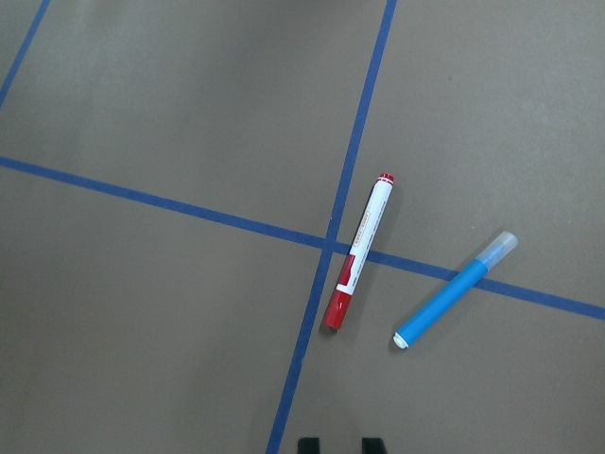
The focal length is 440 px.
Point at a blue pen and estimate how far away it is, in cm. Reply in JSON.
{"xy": [505, 243], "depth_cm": 36.6}
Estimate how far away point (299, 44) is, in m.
0.452
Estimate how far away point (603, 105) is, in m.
0.395
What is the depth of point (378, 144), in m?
0.414
